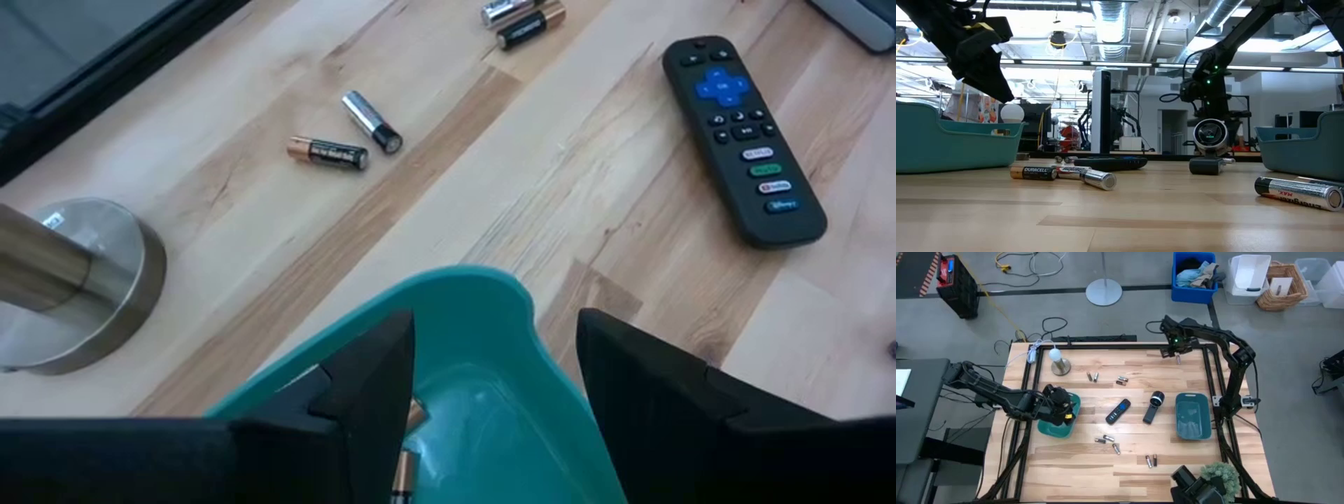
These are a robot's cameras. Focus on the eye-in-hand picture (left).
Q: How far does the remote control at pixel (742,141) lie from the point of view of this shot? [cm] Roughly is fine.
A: roughly 24 centimeters
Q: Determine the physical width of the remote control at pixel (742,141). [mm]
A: roughly 42 millimeters
